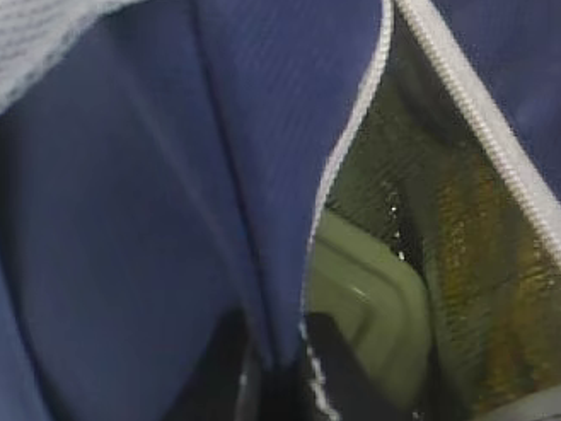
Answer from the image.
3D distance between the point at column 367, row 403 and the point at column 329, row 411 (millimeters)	5
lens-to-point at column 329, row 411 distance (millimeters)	90
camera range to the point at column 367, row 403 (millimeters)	93
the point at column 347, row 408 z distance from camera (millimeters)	91
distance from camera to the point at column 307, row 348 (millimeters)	104
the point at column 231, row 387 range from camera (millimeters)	95
